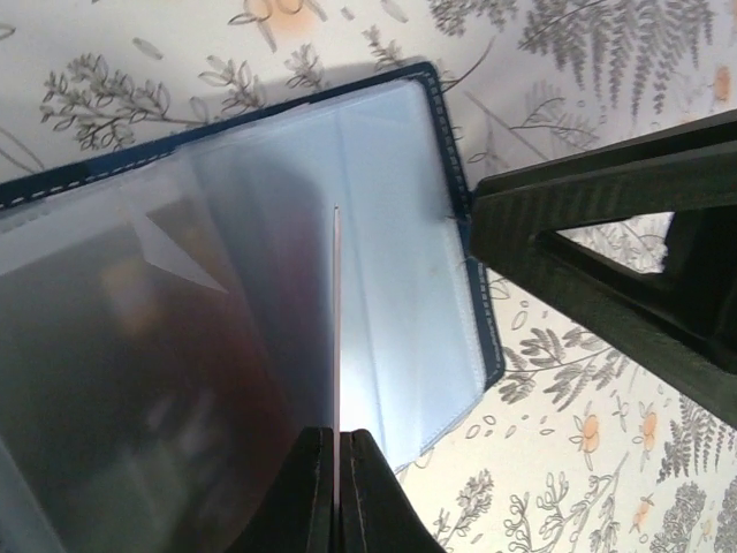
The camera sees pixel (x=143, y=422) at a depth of 9.3 centimeters.
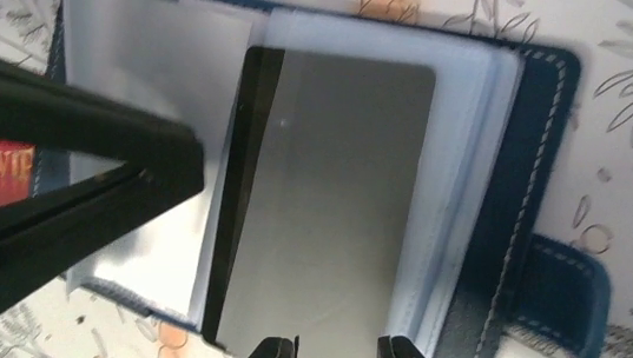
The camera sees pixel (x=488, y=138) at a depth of 11.6 centimeters.
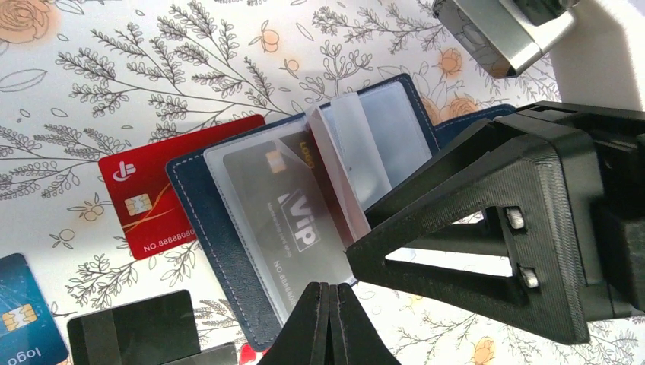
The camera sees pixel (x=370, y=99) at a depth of 19.9 centimeters.
